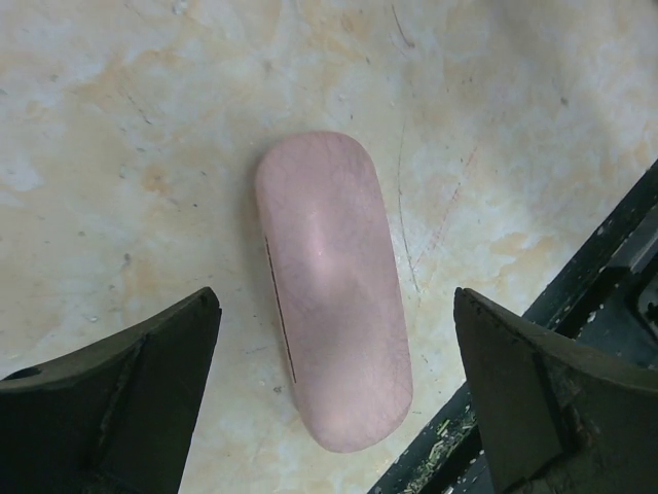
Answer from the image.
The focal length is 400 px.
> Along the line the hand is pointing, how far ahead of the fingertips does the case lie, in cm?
Along the gripper's pointing direction, the case lies ahead of the fingertips by 2.3 cm.
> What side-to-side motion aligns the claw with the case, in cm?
The left-right offset of the case with respect to the end effector is 0.3 cm to the left.
